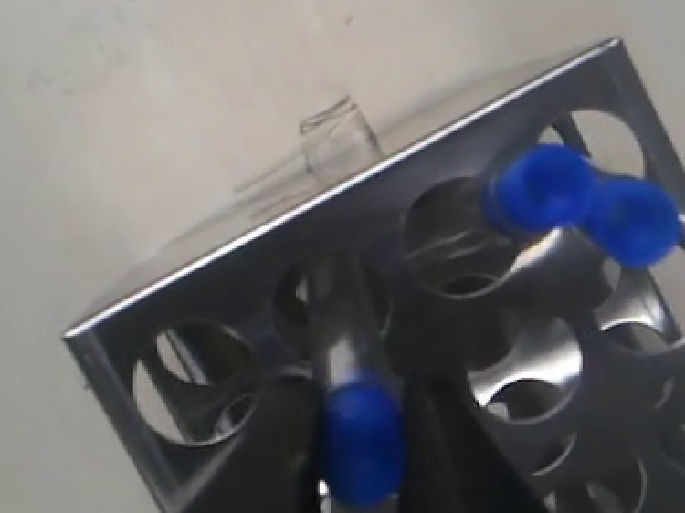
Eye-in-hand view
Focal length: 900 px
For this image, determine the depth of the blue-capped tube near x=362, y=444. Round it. 11cm.
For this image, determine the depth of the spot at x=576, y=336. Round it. 16cm.
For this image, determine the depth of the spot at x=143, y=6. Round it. 23cm.
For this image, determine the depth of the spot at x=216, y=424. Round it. 16cm.
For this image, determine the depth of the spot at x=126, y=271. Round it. 23cm.
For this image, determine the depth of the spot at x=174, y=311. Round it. 15cm.
